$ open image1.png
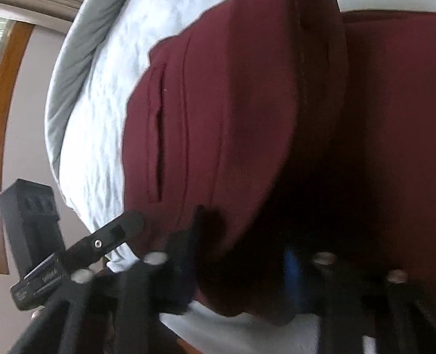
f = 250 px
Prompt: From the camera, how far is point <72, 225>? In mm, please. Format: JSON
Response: {"answer_mm": 1209}

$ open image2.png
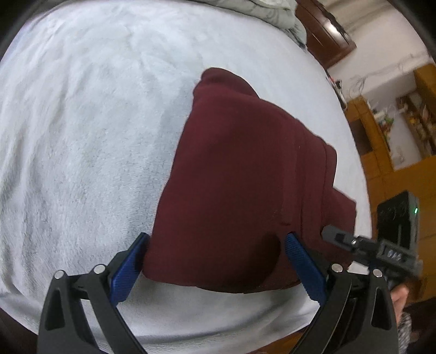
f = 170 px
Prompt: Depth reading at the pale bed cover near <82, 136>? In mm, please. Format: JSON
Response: {"answer_mm": 111}

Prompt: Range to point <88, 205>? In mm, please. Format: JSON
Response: {"answer_mm": 108}

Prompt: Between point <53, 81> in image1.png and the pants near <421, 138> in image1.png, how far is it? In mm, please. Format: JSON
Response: {"answer_mm": 833}

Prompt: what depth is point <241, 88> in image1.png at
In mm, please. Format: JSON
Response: {"answer_mm": 93}

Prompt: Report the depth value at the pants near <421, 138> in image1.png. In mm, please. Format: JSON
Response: {"answer_mm": 92}

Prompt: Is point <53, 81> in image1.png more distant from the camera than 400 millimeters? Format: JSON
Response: {"answer": true}

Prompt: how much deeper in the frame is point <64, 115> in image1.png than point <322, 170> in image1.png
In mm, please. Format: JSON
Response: {"answer_mm": 543}

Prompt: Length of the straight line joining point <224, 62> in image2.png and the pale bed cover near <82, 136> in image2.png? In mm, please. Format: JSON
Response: {"answer_mm": 298}

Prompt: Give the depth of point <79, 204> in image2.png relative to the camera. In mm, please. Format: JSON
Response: {"answer_mm": 104}

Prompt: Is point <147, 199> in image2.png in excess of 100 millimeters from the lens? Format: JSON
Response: {"answer": true}

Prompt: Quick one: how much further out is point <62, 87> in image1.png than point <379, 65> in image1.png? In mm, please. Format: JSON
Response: {"answer_mm": 510}

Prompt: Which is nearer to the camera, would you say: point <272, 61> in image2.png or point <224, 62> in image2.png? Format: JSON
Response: {"answer": "point <224, 62> in image2.png"}

